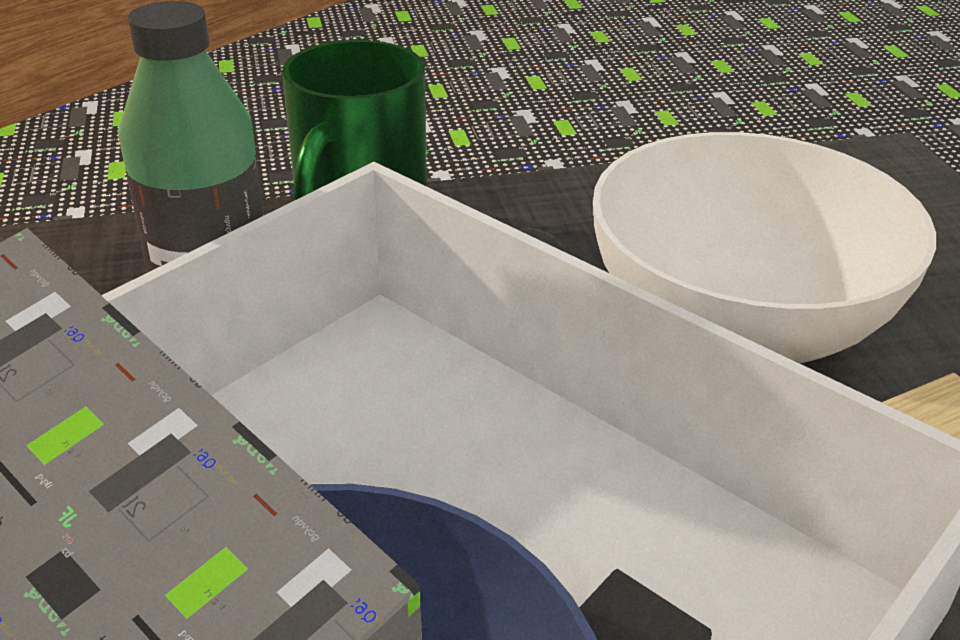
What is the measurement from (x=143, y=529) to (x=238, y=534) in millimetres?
20

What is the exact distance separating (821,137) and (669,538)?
2.516 metres

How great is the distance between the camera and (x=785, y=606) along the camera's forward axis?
389 millimetres

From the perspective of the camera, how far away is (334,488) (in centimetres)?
35.7

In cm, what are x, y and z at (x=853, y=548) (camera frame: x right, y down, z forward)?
(14.2, 8.7, 40.3)

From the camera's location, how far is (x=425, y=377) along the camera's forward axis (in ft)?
1.607

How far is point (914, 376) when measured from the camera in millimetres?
500

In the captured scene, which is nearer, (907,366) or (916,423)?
(916,423)

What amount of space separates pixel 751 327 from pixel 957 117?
106.79 inches

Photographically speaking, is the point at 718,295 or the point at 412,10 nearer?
the point at 718,295

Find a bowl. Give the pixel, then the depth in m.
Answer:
(765, 237), 0.566 m

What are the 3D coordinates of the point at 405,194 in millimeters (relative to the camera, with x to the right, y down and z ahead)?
(-34, -58, 490)

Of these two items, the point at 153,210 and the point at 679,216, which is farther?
the point at 679,216

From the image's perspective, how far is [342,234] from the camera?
19.70 inches

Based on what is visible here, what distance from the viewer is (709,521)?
0.422 meters

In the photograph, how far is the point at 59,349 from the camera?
0.832 ft

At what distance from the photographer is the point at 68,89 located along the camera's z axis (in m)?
2.811

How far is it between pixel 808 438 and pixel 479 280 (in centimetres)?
16.3
